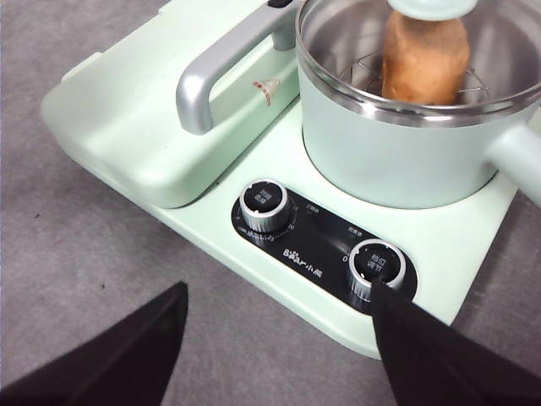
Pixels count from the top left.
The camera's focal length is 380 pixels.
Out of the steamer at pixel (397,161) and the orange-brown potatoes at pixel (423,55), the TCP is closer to the steamer.
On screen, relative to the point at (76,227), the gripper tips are lower.
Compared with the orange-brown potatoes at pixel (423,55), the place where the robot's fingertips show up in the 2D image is lower.
